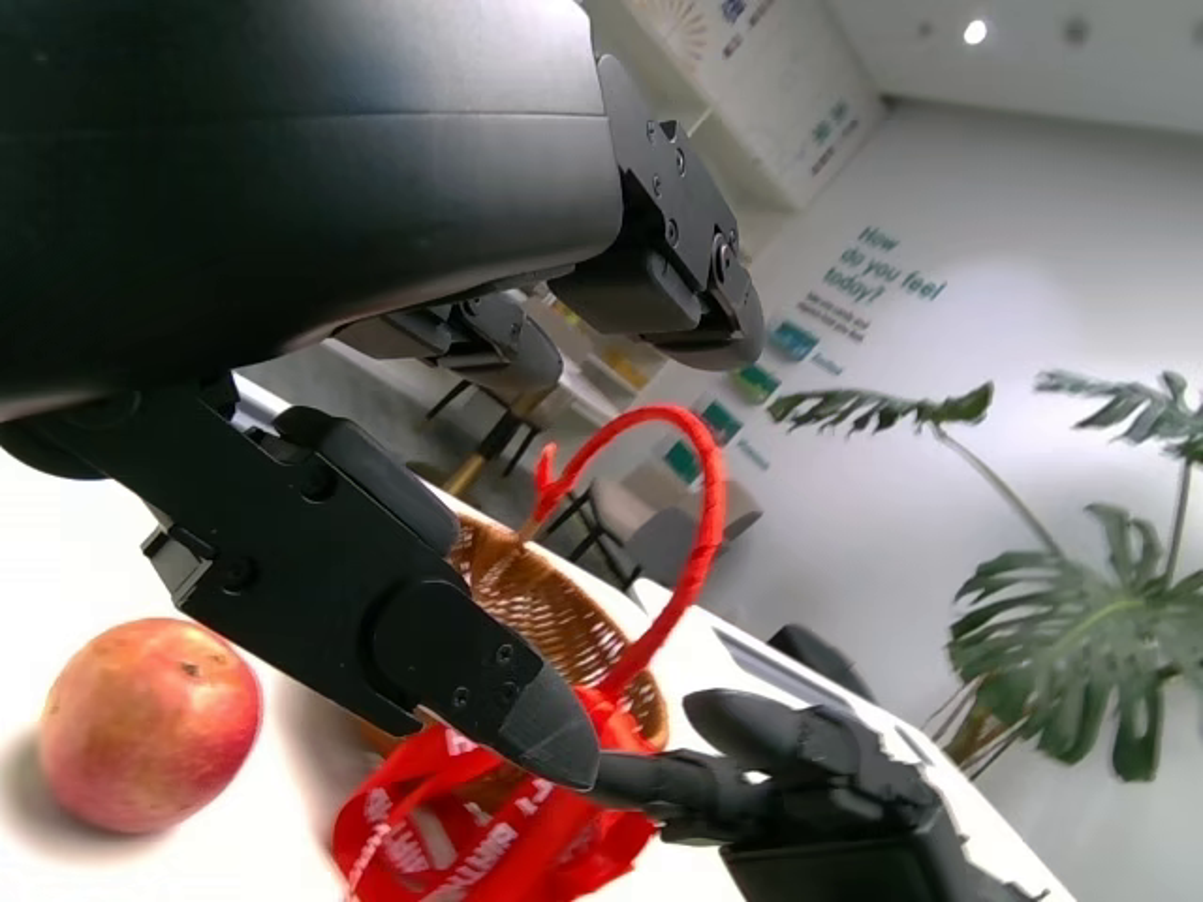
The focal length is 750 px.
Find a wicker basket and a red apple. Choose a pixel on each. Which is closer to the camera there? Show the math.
Wicker basket: pixel (546, 604), depth: about 47.5 cm
Red apple: pixel (153, 722), depth: about 23.5 cm
Depths: 23.5 < 47.5
Closer to the camera: red apple
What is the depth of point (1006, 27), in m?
2.96
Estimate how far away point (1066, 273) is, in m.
2.94
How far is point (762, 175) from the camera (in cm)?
405.1
